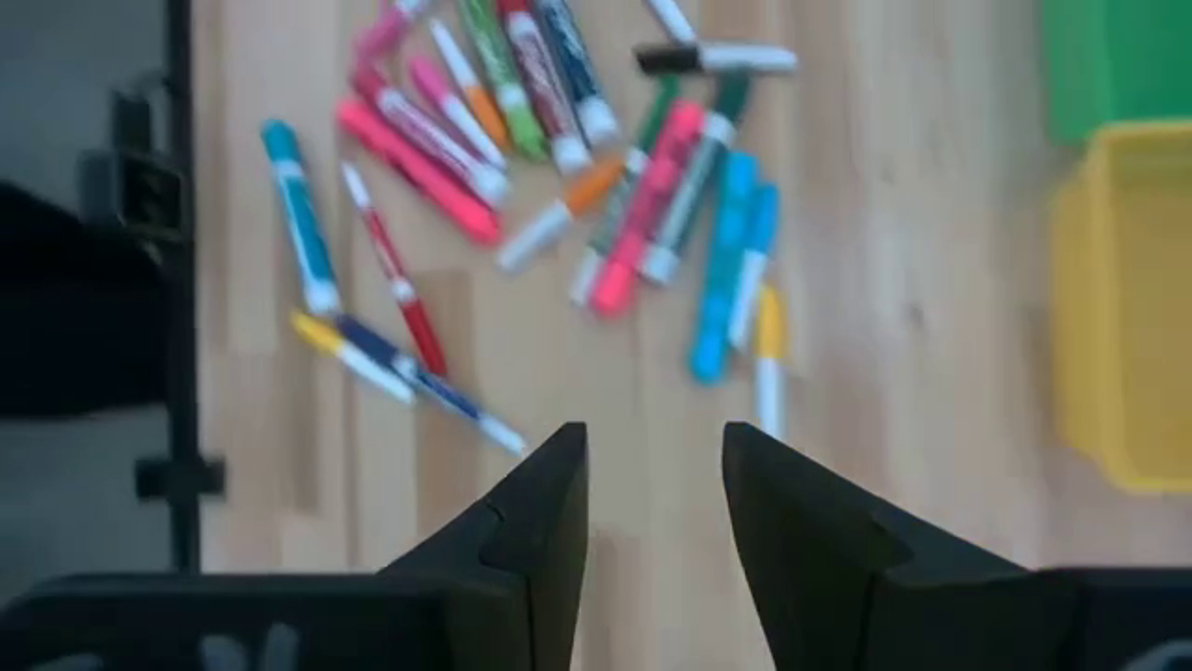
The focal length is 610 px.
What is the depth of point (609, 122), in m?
0.328
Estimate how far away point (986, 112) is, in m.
0.313
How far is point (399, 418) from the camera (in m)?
0.348
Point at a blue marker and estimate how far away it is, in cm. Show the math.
Location: (280, 138)
Edges: (274, 120), (327, 316)
Apparent span = sqrt((327 - 274)^2 + (316 - 120)^2) = 203 px
Actual span ≈ 12.5 cm
Depth = focal length * actual span / apparent span = 610 * 12.5 / 203 = 37.6 cm
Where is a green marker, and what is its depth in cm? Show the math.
Location: (606, 232)
Edges: (575, 302), (672, 76)
Apparent span = sqrt((672 - 575)^2 + (302 - 76)^2) = 246 px
Actual span ≈ 13.7 cm
Depth = focal length * actual span / apparent span = 610 * 13.7 / 246 = 34.0 cm
